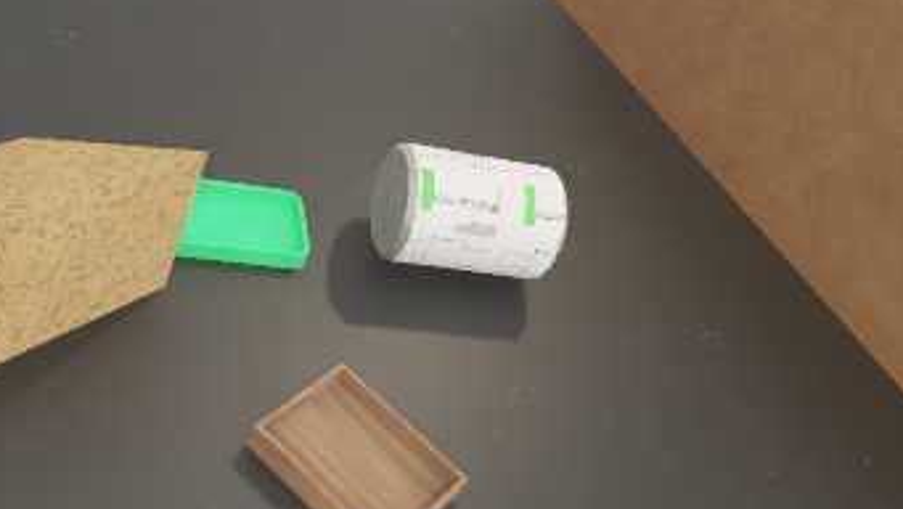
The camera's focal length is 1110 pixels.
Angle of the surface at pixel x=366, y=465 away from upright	90°
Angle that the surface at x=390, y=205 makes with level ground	90°
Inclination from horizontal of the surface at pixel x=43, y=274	90°
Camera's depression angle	39°
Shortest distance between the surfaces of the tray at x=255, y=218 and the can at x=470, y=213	5 cm
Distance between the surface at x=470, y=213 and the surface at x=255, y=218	13 cm
